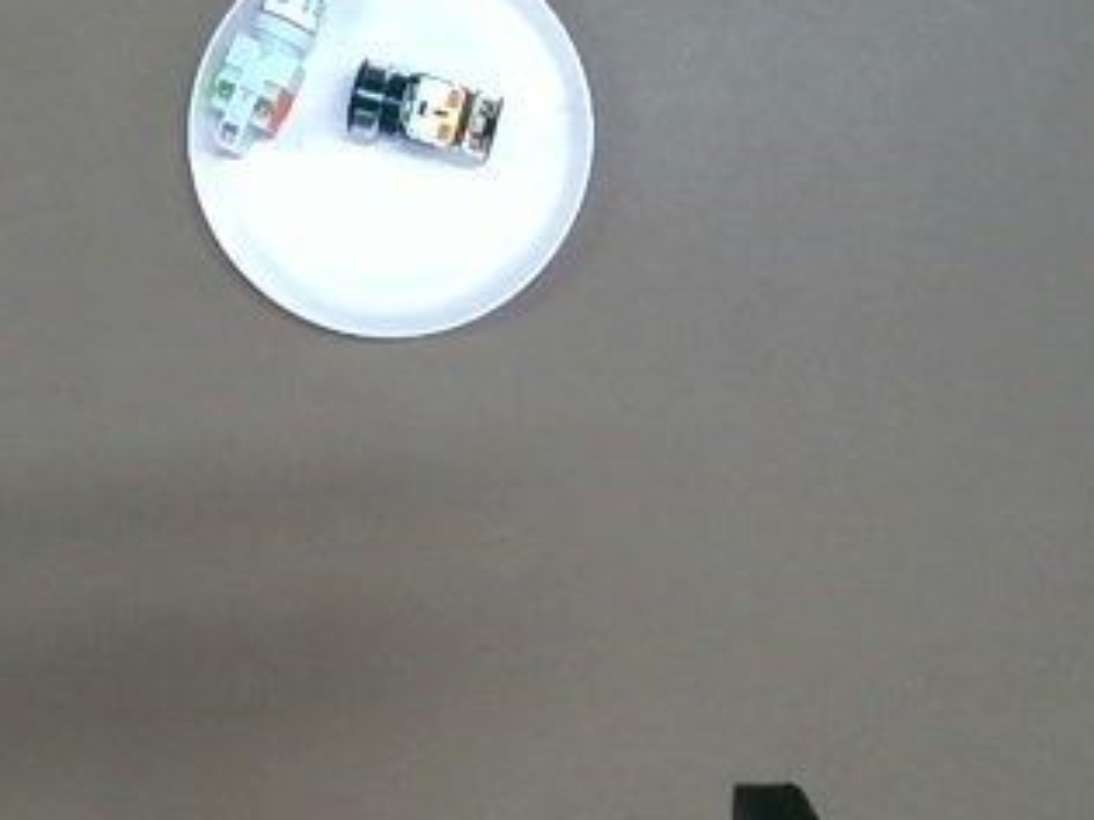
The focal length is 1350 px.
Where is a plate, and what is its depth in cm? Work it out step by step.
Location: (373, 241)
Endpoints: (189, 133), (592, 133)
Size in the image = 592 − 189 = 403 px
True size ≈ 18.6 cm
Distance = focal length × true size ÷ size in the image = 1350 × 18.6 ÷ 403 = 62.3 cm
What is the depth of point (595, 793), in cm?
64.7
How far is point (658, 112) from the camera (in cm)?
62.6
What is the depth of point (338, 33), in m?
0.62
